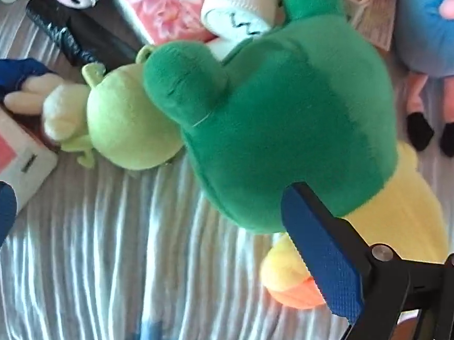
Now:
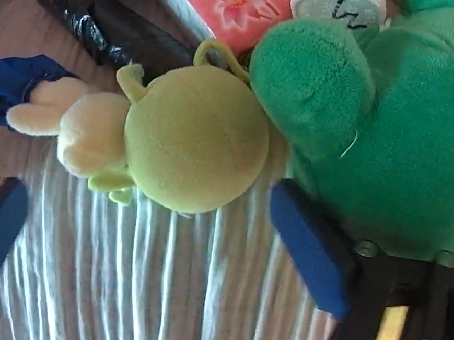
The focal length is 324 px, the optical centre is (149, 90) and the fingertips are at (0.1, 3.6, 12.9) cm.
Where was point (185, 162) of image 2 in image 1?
[128, 132]
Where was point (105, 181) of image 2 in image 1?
[73, 144]
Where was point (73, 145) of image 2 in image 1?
[52, 119]
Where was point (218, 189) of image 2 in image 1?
[153, 152]
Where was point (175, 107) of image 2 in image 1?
[120, 93]
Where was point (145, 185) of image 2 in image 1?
[100, 147]
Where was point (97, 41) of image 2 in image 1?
[72, 47]
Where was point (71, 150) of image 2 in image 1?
[50, 122]
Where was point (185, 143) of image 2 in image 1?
[128, 118]
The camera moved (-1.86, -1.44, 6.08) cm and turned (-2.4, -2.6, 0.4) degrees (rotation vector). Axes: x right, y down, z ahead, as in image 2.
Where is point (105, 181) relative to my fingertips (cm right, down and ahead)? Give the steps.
Same point in image 1: (73, 144)
Lens distortion: small
Without the rotation = (73, 144) rotated by (2.4, 2.6, -0.4) degrees = (89, 130)
Shift in y = 130 - 181 = -51 px
Pixels from centre = 130 - 90 = 40 px
Depth = (focal length × move down - pixels from centre × move ahead) / shift = (324 × (-1.44) - 40 × 6.08) / (-51) = (-466.56 - 243.2) / (-51) = -709.76 / (-51) = 13.9 cm
Right of the camera ≈ -2.0 cm
Down from the camera ≈ 4.1 cm
From the fingertips = (right, down, depth) - fingertips = (-2.0, 4.1, 13.9) - (0.1, 3.6, 12.9) = (-2.1, 0.5, 1.0) cm
Between the fingers? maybe
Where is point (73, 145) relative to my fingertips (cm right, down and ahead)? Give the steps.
Same point in image 1: (52, 119)
Lens distortion: small
Without the rotation = (52, 119) rotated by (2.4, 2.6, -0.4) degrees = (68, 106)
Shift in y = 106 - 145 = -39 px
Pixels from centre = 106 - 90 = 16 px
Depth = (focal length × move down - pixels from centre × move ahead) / shift = (324 × (-1.44) - 16 × 6.08) / (-39) = (-466.56 - 97.28) / (-39) = -563.84 / (-39) = 14.5 cm
Right of the camera ≈ -3.5 cm
Down from the camera ≈ 2.6 cm
From the fingertips = (right, down, depth) - fingertips = (-3.5, 2.6, 14.5) - (0.1, 3.6, 12.9) = (-3.6, -1.0, 1.6) cm
Between the fingers? no
